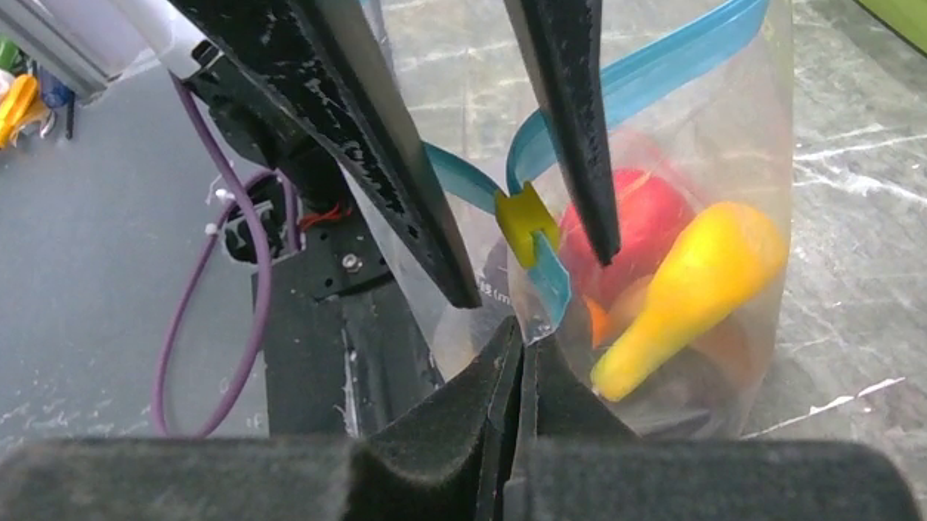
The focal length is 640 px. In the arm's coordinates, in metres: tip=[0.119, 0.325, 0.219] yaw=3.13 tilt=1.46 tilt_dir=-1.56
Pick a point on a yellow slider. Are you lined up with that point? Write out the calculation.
Yellow slider: pixel (524, 222)
Going straight down, the gripper lands at: (526, 332)
Gap right in the image ≈ 0.006 m
Gap up in the image ≈ 0.012 m
Image right, in the arm's axes = (cos(yaw), sin(yaw)) = (cos(3.13), sin(3.13)) = (-1.000, 0.012)
Image up, in the arm's axes = (-sin(yaw), cos(yaw)) = (-0.012, -1.000)
Move = gap right * image right + gap up * image up = 0.006 * (-1.000, 0.012) + 0.012 * (-0.012, -1.000) = (-0.006, -0.012) m
New position = tip + move = (0.119, 0.325) + (-0.006, -0.012) = (0.113, 0.313) m
Distance to move = sqrt((-0.006)^2 + (-0.012)^2) = 0.013 m
Lined up (within 0.02 m)? 0.013 < 0.02, so yes
